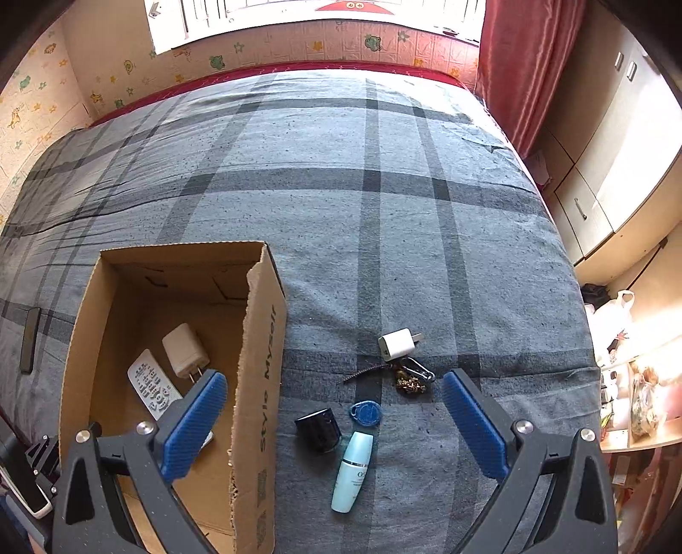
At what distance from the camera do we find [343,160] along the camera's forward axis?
16.11 inches

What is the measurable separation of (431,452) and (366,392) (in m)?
0.097

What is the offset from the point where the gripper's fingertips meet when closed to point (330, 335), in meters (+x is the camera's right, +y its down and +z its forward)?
(-0.007, 0.006, 0.154)

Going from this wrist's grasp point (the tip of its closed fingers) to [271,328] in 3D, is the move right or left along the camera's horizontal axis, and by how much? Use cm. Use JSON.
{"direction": "left", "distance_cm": 5.8}

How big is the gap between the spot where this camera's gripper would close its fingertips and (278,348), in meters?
0.136

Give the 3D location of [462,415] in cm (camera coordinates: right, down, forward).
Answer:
(4.9, 4.7, 8.7)

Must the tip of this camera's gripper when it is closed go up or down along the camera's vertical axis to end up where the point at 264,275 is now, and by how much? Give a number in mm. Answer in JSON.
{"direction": "up", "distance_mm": 52}

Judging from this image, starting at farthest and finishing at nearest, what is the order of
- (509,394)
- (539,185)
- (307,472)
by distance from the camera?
1. (539,185)
2. (509,394)
3. (307,472)

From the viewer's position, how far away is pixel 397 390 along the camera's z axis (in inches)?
10.18

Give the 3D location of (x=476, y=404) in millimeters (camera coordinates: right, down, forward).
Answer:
(52, 40, 81)

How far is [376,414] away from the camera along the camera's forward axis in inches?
9.53

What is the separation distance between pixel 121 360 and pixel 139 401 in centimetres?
5.6

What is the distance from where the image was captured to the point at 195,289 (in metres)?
0.271

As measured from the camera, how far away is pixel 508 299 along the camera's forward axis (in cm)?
29.6

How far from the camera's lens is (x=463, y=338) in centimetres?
27.7

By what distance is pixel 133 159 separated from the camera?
46.3 cm

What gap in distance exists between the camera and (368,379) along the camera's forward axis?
0.264 m

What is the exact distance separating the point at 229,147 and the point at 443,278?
0.465 meters

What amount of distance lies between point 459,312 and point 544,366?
144 millimetres

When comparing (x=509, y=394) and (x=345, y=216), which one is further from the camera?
(x=345, y=216)

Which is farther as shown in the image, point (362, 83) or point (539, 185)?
point (539, 185)

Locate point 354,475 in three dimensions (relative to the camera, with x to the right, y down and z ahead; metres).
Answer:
(0.016, 0.167, 0.203)

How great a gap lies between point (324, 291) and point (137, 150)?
0.678 meters

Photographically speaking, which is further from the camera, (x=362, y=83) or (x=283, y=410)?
(x=362, y=83)

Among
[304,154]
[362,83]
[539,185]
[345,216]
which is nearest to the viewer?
[345,216]

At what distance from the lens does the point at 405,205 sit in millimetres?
365

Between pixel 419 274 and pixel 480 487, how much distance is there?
0.269 metres
